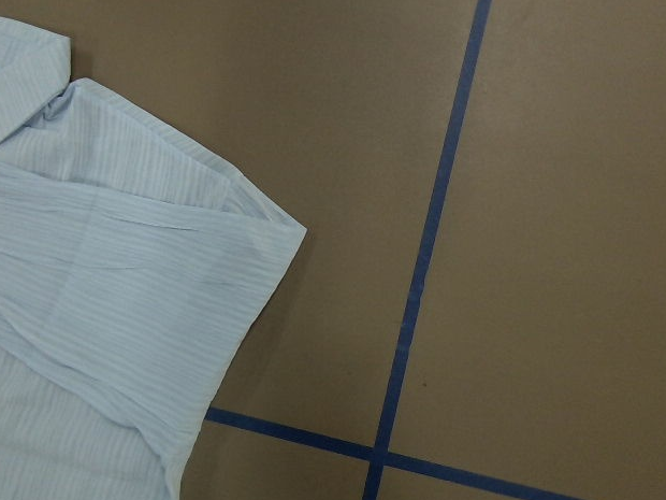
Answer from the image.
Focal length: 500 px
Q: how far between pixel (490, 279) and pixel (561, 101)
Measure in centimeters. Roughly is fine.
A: ~14 centimeters
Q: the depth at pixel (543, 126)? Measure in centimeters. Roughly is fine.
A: ~37 centimeters
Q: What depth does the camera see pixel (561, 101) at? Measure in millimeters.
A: ~372 millimeters
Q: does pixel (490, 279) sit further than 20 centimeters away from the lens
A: yes
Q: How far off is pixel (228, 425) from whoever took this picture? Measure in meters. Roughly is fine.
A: ~0.36 meters
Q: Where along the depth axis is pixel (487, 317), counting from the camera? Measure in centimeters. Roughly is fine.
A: ~36 centimeters
